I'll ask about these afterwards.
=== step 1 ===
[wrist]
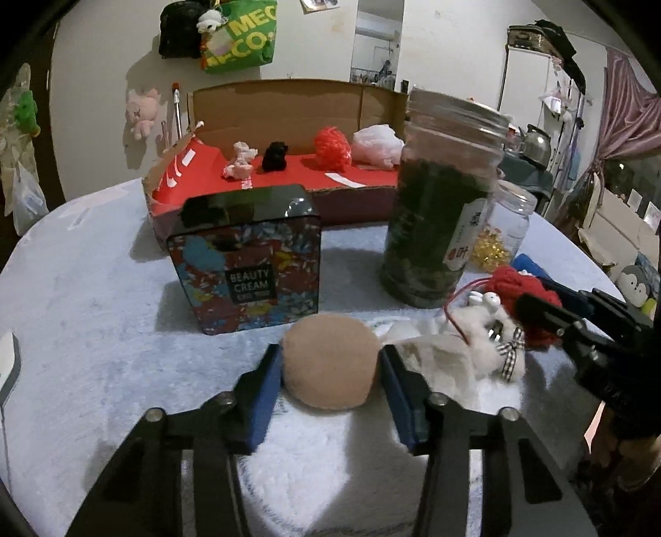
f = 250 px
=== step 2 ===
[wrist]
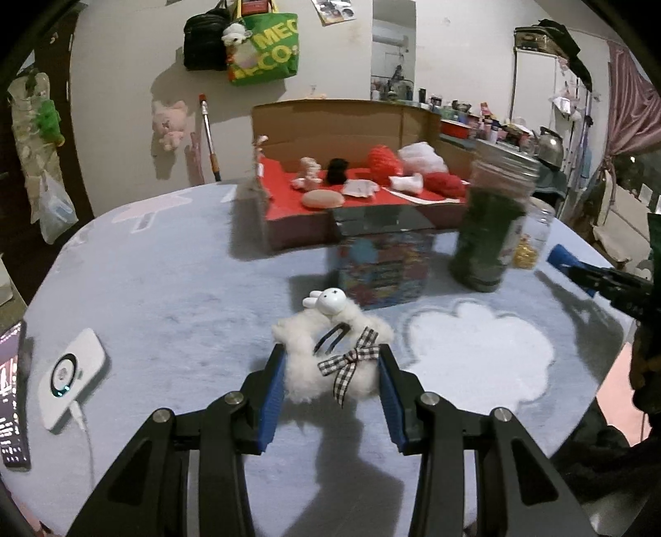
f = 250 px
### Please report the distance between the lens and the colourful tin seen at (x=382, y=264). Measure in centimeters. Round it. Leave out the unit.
16

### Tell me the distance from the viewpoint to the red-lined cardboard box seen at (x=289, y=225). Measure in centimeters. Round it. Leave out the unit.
22

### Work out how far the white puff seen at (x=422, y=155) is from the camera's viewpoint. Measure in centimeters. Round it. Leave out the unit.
38

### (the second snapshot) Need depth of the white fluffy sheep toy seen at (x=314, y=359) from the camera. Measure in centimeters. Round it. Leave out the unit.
11

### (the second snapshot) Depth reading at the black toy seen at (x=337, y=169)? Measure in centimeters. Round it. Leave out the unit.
36

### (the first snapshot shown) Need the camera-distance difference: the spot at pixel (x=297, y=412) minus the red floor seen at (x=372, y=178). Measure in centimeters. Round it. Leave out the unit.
-22

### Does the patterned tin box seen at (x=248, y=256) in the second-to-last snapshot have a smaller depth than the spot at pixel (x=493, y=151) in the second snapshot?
Yes.

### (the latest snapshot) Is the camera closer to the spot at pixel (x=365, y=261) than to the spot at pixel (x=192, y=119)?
Yes.

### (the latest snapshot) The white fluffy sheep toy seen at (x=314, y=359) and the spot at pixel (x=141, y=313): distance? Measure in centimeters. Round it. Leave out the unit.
17

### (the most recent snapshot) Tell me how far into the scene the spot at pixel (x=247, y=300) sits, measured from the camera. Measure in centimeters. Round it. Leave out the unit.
19

